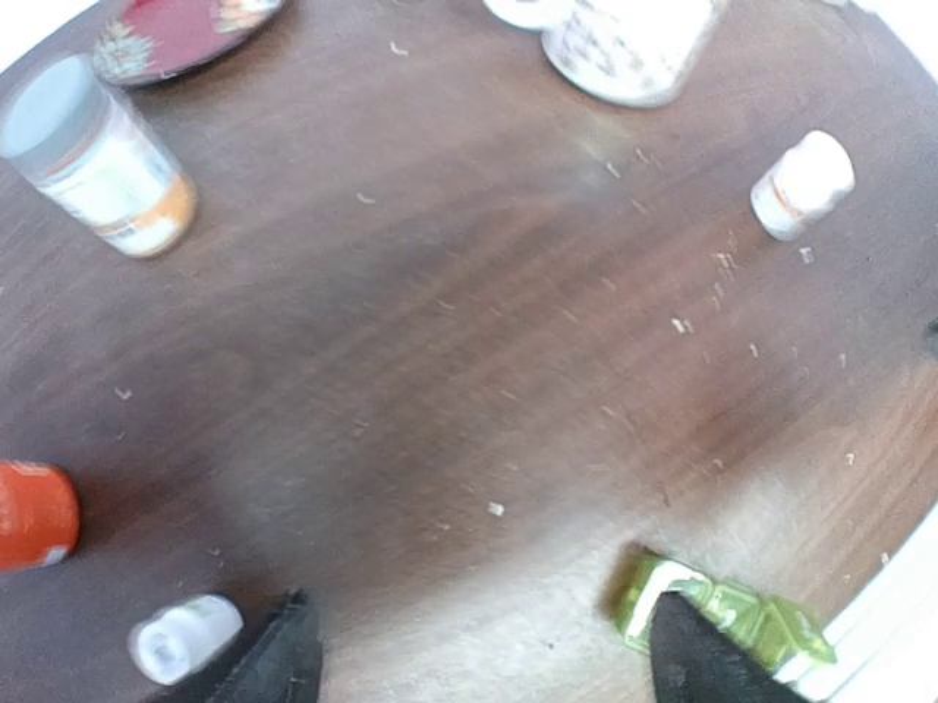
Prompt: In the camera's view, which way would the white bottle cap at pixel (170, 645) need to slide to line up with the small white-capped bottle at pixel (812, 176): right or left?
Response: right

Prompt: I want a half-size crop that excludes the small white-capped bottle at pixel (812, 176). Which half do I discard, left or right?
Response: right

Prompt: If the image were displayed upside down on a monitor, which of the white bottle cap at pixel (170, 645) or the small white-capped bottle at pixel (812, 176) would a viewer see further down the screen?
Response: the small white-capped bottle

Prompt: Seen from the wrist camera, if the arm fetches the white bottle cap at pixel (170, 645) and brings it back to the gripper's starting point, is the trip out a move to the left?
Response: yes

